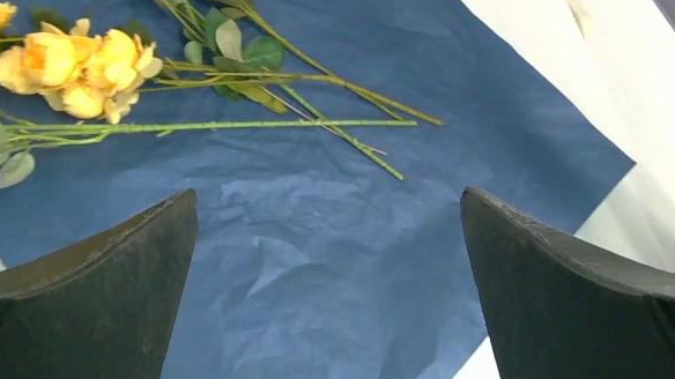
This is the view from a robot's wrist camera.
If the camera were level and pointing due north, would the yellow rose @ 10,74 be toward the east or west?
west
After a vertical cut through the gripper's center, which piece, right or left, should I keep to get rid of the yellow rose @ 10,74?
right
